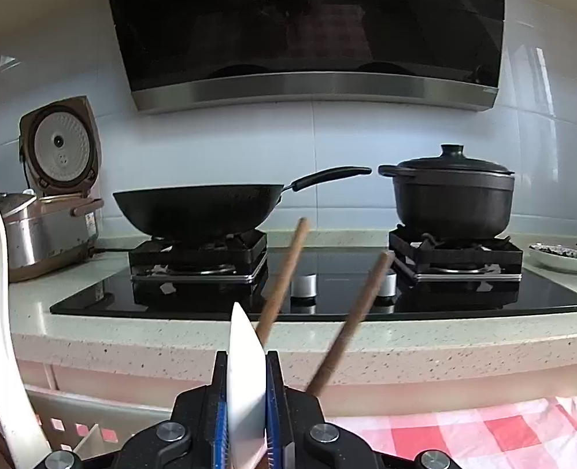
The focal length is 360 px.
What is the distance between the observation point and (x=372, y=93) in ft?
2.56

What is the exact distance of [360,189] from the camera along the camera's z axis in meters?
0.91

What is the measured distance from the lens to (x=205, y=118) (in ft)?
2.91

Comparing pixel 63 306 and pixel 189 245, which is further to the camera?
pixel 189 245

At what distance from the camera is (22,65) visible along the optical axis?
0.88 metres

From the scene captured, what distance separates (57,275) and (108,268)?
4.68 inches

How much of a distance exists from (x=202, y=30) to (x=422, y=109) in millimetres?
576

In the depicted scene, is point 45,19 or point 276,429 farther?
point 45,19

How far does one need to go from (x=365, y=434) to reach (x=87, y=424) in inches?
10.91

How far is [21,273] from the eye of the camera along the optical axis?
582 mm

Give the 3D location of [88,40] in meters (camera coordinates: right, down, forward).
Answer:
(-0.585, -0.627, 0.860)

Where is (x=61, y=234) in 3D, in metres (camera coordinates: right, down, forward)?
(-0.495, -0.012, 0.672)

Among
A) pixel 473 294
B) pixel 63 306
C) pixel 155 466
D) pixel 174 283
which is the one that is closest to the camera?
pixel 155 466

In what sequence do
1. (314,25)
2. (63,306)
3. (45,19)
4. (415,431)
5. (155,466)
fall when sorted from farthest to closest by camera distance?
(45,19) > (314,25) > (63,306) > (415,431) > (155,466)

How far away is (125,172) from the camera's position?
0.91 meters

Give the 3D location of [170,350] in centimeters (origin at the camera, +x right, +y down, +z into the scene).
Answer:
(-11.5, 11.3, 32.5)

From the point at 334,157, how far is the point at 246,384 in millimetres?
840

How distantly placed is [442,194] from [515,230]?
1.833 feet

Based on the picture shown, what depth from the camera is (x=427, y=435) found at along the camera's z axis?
0.31m

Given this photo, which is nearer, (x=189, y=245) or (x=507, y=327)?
(x=507, y=327)

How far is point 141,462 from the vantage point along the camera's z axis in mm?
60

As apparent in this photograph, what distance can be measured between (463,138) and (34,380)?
1.07m

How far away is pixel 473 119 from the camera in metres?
0.86
